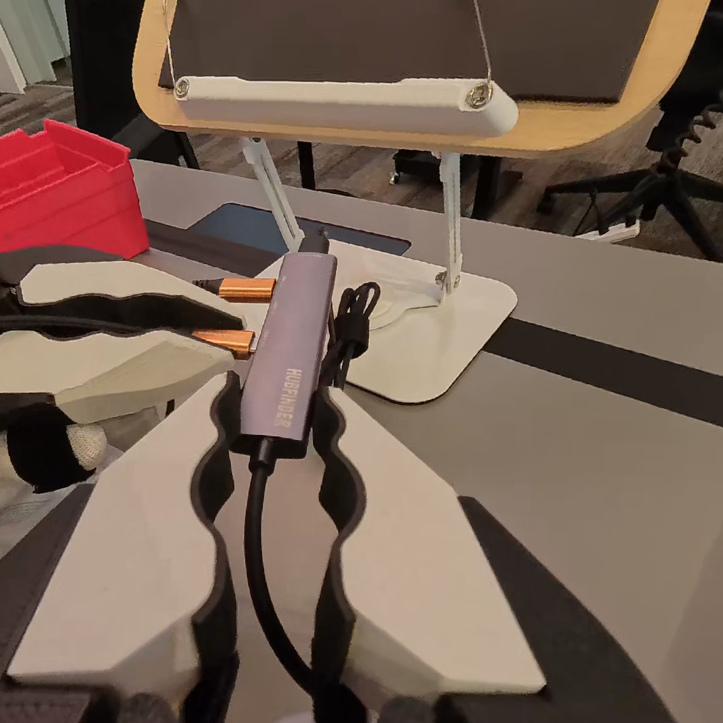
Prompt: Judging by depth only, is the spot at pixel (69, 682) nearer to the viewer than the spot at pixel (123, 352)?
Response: Yes.

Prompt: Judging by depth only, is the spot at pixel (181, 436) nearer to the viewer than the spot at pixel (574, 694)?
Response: No.

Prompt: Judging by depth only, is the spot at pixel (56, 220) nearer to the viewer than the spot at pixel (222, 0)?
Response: No.

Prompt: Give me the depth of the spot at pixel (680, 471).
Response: Approximately 32.1 centimetres.

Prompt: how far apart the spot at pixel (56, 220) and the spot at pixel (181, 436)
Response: Approximately 47.6 centimetres.

